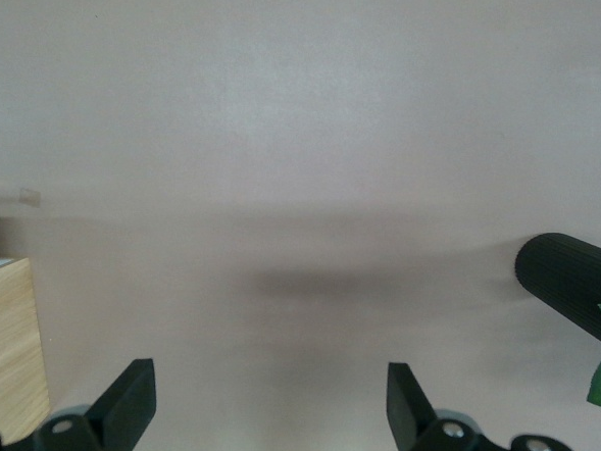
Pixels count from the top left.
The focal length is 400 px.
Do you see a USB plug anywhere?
No.

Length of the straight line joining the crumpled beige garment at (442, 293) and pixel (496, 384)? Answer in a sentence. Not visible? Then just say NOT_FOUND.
NOT_FOUND

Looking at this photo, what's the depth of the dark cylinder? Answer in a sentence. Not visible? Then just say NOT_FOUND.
It's roughly 44.1 cm from the lens.

